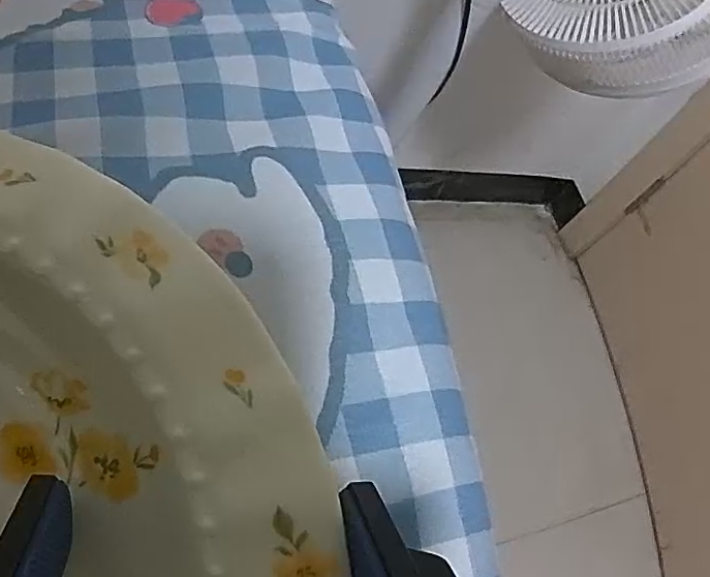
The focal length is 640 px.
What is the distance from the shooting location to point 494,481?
100.6cm

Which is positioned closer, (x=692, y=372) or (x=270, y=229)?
(x=270, y=229)

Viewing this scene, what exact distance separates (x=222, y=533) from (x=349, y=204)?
0.424ft

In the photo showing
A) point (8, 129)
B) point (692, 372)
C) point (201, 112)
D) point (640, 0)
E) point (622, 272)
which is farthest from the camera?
point (622, 272)

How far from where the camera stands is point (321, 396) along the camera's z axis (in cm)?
17.4

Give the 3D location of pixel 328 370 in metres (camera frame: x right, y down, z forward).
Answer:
(-0.007, 0.023, 0.178)

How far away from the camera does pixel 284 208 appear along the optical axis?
19.7 centimetres

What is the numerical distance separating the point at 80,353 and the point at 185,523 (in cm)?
3.9

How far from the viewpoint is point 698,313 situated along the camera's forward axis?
101.1 cm

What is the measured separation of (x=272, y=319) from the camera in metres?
0.178

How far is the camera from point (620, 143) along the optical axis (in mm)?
1120

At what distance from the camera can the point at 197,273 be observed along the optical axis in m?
0.119

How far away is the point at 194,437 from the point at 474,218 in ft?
3.840

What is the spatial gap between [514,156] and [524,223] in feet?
0.611

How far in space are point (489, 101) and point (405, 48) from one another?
21.3cm

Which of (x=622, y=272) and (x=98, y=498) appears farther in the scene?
(x=622, y=272)

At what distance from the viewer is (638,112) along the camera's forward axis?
1.042 metres

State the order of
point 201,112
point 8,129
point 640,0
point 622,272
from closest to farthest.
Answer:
point 8,129 → point 201,112 → point 640,0 → point 622,272

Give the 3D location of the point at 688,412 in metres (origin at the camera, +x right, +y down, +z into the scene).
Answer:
(0.618, 0.203, 1.029)

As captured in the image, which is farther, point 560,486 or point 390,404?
point 560,486

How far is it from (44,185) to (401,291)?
11.4cm

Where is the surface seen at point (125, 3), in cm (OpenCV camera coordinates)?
(-8.3, -11.3, 22.0)

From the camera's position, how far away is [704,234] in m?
0.985
